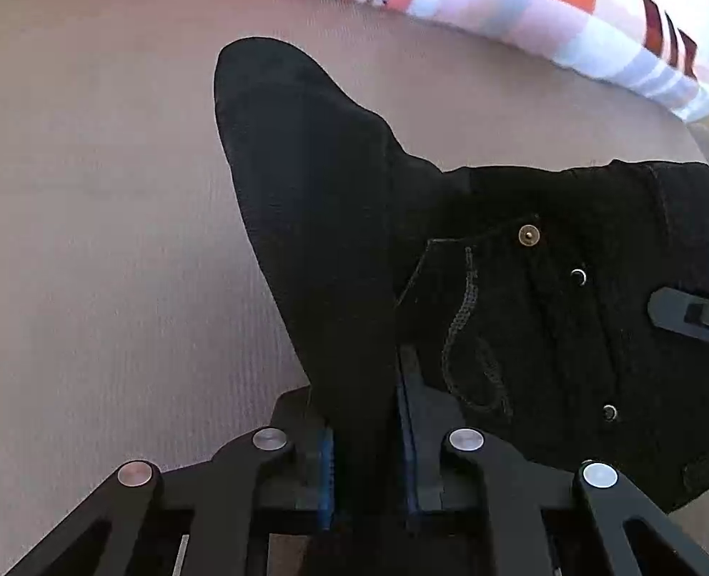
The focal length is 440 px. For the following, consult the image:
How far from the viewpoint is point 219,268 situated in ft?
0.679

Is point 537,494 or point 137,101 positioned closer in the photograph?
point 537,494

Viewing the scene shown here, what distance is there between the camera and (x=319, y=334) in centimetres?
10.2

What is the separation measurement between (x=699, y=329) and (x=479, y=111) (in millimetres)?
255

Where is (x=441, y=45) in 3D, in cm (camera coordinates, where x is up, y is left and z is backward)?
(22.9, -8.3, -36.5)

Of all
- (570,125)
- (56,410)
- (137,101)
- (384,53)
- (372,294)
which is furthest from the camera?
(570,125)

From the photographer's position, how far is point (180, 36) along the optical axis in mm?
265

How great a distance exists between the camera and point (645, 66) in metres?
0.413

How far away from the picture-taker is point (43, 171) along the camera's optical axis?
0.629 feet

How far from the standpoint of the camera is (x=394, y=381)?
4.10 inches

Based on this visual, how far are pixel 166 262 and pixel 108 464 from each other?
0.099 meters

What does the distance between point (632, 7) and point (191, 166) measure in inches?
19.61

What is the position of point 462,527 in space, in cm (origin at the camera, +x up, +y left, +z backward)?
(-4.3, -1.9, -6.9)

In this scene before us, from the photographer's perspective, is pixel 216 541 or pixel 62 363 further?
pixel 62 363

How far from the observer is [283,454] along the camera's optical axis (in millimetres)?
78

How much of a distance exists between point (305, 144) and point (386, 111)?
20.7 cm

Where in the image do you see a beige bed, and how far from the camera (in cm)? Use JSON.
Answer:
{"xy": [6, 256], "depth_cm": 16.8}

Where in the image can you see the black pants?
(542, 327)

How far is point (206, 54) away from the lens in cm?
26.5
